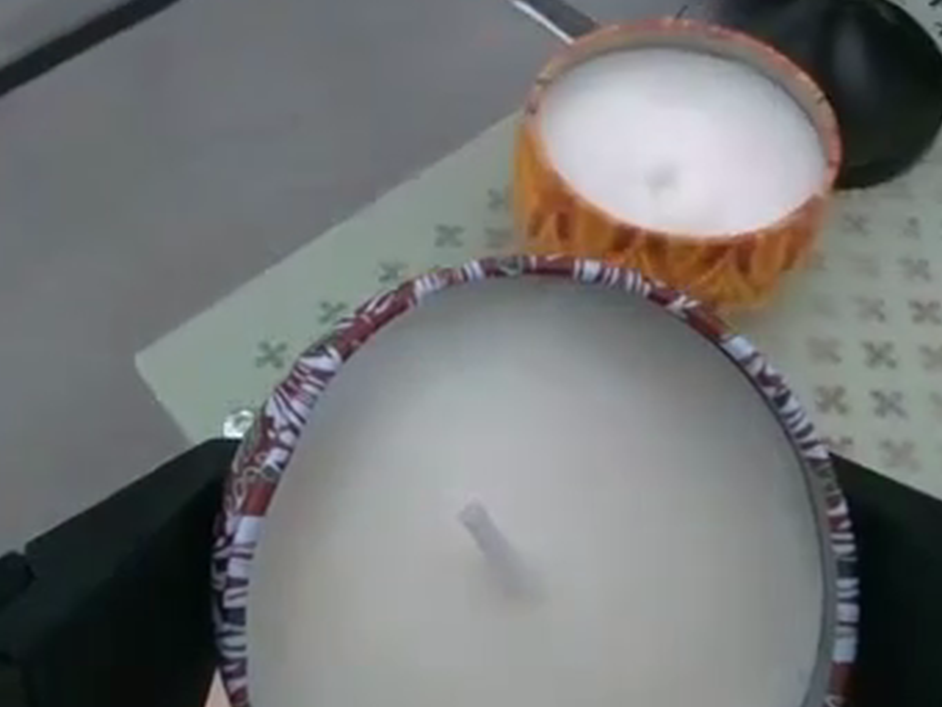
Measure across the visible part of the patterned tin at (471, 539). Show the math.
Actual span ≈ 6.0 cm
Opposite edges: (216, 539), (852, 539)
Span in pixels = 852 - 216 = 636 px
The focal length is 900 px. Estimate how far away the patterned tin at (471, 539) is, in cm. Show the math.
Depth = focal length × actual span / span in pixels = 900 × 6.0 / 636 = 8.5 cm
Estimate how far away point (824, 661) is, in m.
0.083
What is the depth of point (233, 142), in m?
1.643
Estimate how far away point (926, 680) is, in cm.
7.6
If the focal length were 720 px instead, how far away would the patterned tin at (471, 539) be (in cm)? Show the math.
Depth = focal length × actual span / span in pixels = 720 × 6.0 / 636 = 6.8 cm
